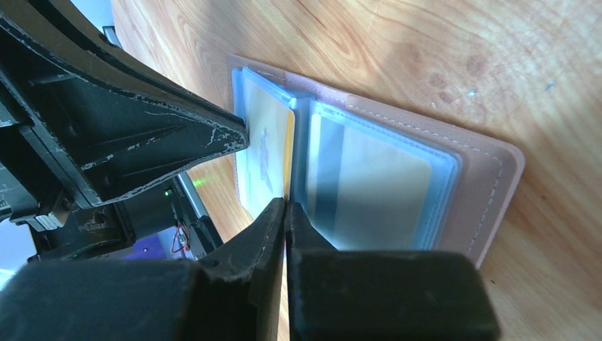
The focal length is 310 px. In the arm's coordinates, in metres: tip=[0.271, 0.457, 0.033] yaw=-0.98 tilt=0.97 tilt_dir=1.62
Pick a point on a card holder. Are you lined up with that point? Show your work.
Card holder: at (490, 159)
Spot straight below the gripper: (311, 195)
Error right in the image ~ 0.078 m
Error up in the image ~ 0.046 m
Image right, in the arm's axes = (cos(yaw), sin(yaw)) = (cos(-0.98), sin(-0.98)) = (0.557, -0.830)
Image up, in the arm's axes = (-sin(yaw), cos(yaw)) = (0.830, 0.557)
Move = error right * image right + error up * image up = 0.078 * (0.557, -0.830) + 0.046 * (0.830, 0.557) = (0.082, -0.039) m
New position = tip + move = (0.271, 0.457) + (0.082, -0.039) = (0.353, 0.418) m
Distance to move = sqrt(0.082**2 + (-0.039)**2) = 0.091 m
Lined up (within 0.02 m)? 0.091 >= 0.02, so no
